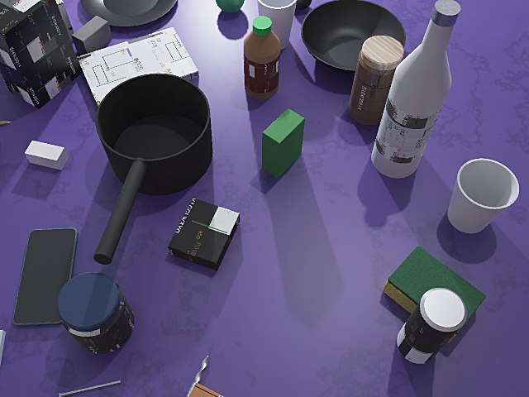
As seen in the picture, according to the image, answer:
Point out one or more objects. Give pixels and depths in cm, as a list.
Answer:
- bottle [416,98]: 73.8 cm
- cup [483,190]: 83.9 cm

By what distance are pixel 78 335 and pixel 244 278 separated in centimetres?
23.6

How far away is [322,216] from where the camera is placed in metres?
0.85

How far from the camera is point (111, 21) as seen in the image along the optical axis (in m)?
1.06

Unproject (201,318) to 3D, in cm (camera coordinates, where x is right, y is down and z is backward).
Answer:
(-8.6, 16.4, -76.5)

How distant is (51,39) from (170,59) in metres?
0.20

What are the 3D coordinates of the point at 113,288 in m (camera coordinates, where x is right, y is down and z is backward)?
(-0.185, 0.110, -0.686)

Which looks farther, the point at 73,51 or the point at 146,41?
the point at 146,41

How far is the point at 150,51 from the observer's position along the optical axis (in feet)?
3.34

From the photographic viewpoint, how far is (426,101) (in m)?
0.74

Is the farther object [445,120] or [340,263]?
[445,120]

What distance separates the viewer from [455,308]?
24.98 inches

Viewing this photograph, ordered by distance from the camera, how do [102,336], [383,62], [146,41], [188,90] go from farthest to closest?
[146,41] > [188,90] > [383,62] > [102,336]

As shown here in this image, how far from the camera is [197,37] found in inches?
41.69

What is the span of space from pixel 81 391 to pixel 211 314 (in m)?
0.19

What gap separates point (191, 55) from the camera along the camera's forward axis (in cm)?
103.4

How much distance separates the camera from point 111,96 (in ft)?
2.82

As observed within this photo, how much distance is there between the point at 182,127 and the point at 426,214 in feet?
1.38
